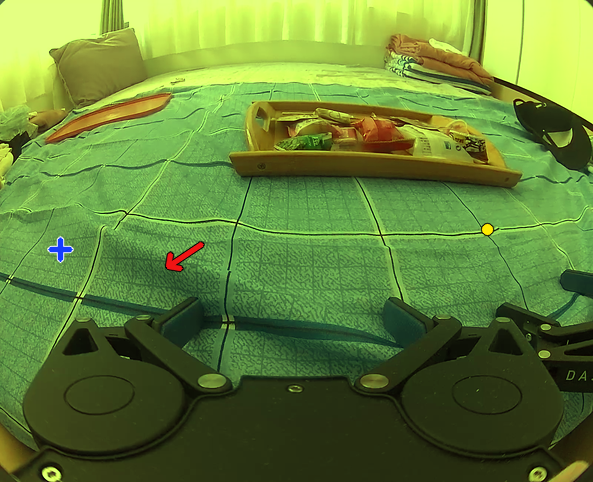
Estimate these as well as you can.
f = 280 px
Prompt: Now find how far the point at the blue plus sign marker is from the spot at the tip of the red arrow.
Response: about 116 millimetres

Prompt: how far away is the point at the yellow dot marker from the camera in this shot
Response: about 214 millimetres

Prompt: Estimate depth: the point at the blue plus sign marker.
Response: about 171 millimetres

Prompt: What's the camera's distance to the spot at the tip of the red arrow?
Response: about 166 millimetres

